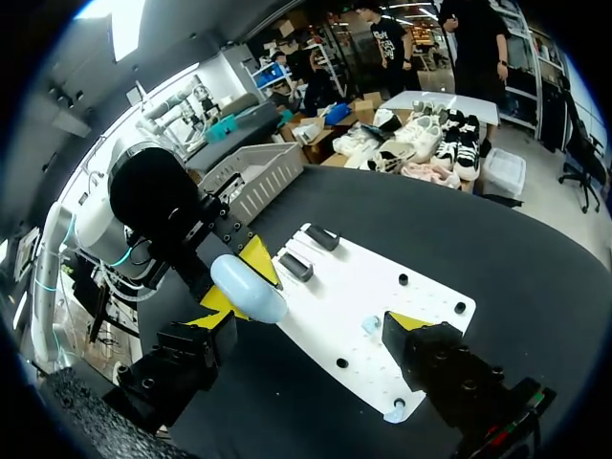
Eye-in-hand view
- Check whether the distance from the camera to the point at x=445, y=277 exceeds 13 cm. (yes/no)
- yes
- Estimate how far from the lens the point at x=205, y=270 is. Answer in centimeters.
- 14.0 cm
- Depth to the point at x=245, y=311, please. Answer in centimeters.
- 10.8 cm
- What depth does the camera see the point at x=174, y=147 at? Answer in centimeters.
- 222.2 cm
